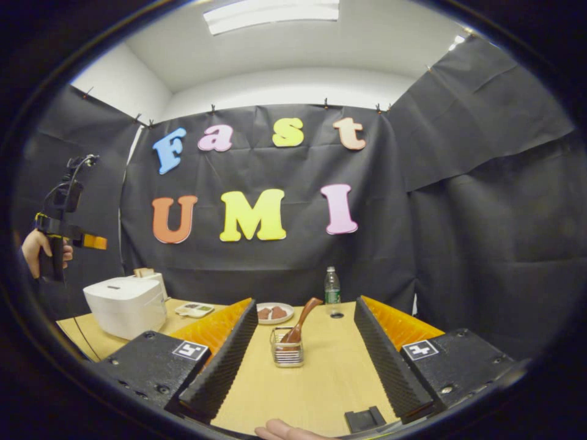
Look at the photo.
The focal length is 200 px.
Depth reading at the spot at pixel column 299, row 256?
1008 millimetres

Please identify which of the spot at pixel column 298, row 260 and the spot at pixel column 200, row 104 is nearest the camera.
The spot at pixel column 298, row 260

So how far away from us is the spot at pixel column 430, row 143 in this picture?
796 millimetres

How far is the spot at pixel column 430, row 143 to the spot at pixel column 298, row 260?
1037 millimetres

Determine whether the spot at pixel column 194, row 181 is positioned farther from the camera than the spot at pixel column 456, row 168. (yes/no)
Yes

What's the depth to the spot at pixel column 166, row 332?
464 millimetres

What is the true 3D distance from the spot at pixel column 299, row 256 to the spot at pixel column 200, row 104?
1502 millimetres

